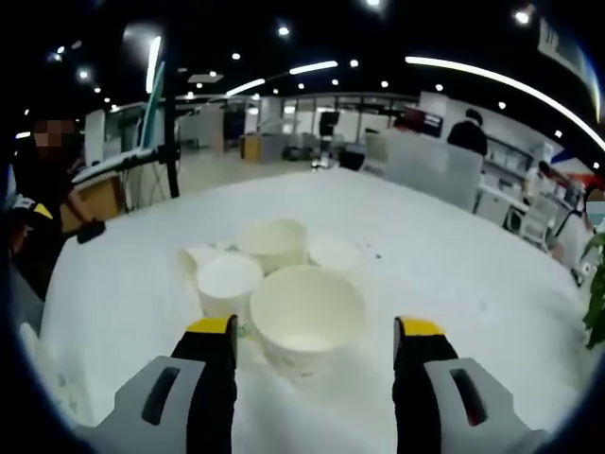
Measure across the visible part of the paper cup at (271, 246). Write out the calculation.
Actual size ≈ 5.6 cm
Edge pixels: (244, 252), (306, 240)
Apparent size = √((306 − 244)² + (252 − 240)²) = 63 px
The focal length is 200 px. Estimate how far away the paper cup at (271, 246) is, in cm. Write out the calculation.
Depth = focal length × actual size / apparent size = 200 × 5.6 / 63 = 17.8 cm
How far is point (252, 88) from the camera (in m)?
4.562
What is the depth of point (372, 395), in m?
0.122
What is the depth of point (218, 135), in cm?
512.7
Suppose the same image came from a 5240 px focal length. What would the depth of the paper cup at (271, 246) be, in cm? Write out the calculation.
Depth = focal length × actual size / apparent size = 5240 × 5.6 / 63 = 465.8 cm
